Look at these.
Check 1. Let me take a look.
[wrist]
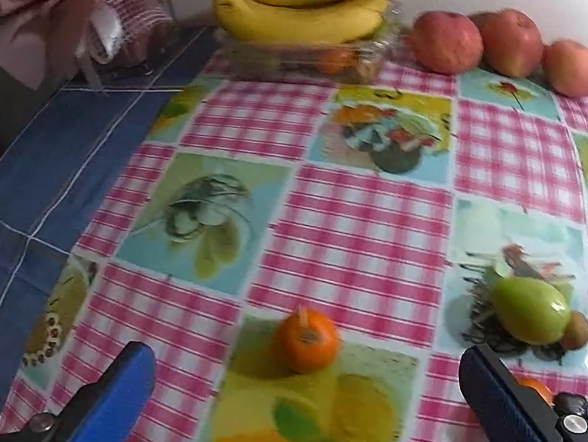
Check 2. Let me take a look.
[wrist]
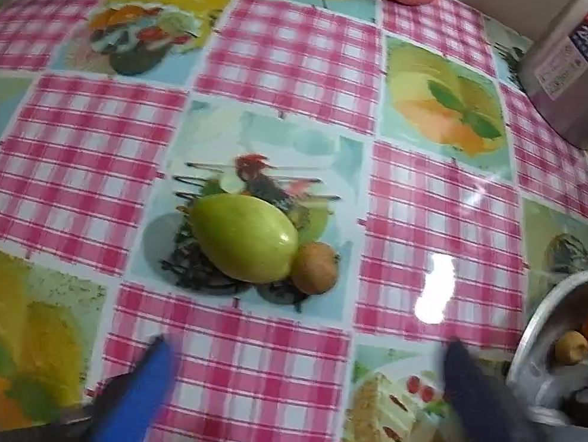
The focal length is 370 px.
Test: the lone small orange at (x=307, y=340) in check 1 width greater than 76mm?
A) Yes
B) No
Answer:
B
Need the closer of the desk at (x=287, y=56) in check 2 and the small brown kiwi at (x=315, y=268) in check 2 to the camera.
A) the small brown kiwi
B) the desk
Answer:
A
